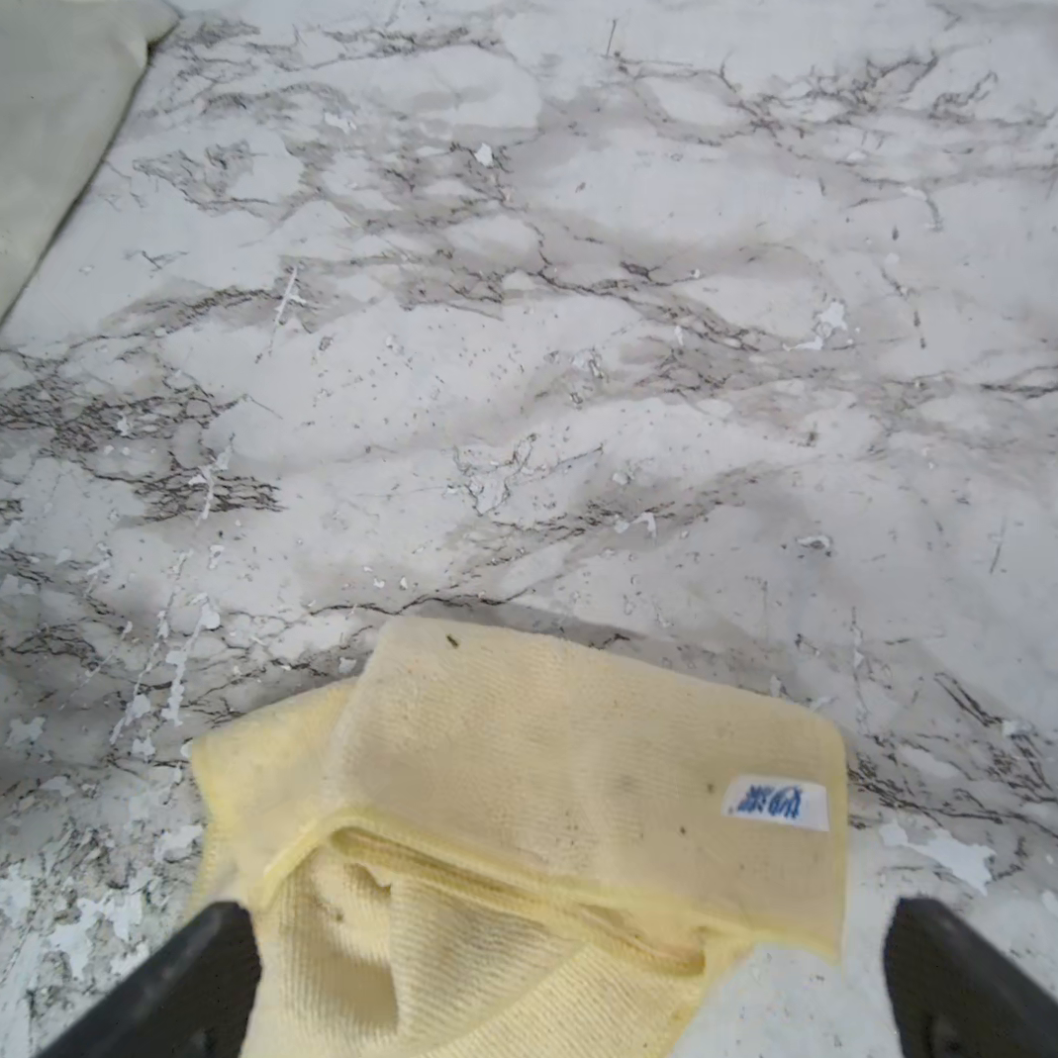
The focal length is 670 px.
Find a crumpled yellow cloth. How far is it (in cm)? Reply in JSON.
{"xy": [522, 848], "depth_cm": 18.4}
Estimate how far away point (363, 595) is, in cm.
25.6
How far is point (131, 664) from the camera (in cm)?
26.0
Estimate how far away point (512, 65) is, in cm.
33.2
